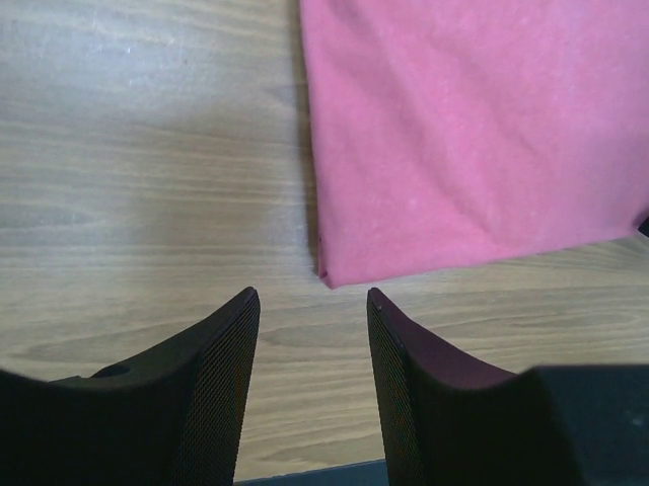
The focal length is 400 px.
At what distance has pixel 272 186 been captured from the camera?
208mm

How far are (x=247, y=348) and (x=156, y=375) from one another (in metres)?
0.058

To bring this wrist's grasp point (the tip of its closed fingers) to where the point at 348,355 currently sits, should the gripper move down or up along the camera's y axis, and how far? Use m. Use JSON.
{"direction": "down", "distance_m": 0.054}

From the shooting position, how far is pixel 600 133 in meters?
0.262

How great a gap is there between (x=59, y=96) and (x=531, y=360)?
0.352 meters

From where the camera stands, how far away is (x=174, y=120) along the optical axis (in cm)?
18.5

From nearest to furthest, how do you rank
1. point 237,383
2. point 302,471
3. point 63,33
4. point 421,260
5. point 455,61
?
point 237,383
point 63,33
point 455,61
point 421,260
point 302,471

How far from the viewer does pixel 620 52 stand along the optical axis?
0.810 feet

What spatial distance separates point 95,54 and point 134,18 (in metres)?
0.022

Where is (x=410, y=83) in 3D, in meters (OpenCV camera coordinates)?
(0.044, -0.089, 0.213)

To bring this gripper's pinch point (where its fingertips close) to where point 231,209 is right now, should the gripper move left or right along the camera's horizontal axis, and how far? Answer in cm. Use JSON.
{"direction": "left", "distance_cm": 4.4}

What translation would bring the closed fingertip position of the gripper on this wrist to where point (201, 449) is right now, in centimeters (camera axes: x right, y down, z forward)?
(-2.1, 2.7, -6.5)

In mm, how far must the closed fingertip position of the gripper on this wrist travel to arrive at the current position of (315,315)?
95

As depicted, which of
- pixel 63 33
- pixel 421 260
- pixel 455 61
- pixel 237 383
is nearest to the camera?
pixel 237 383

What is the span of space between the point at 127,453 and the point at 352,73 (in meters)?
0.191

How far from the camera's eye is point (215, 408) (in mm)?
94

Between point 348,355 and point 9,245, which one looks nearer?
point 9,245

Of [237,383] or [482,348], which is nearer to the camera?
[237,383]

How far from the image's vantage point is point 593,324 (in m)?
0.325

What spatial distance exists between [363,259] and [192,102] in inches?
4.74

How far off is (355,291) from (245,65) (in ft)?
0.454

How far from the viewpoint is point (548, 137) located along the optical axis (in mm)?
250

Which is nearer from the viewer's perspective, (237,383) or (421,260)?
(237,383)

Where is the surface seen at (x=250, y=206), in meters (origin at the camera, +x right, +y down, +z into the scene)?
(-0.040, -0.022, 0.208)

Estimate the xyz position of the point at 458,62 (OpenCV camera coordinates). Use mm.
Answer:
(72, -103, 217)

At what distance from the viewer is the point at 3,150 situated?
16.8 centimetres

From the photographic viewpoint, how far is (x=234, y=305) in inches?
4.99
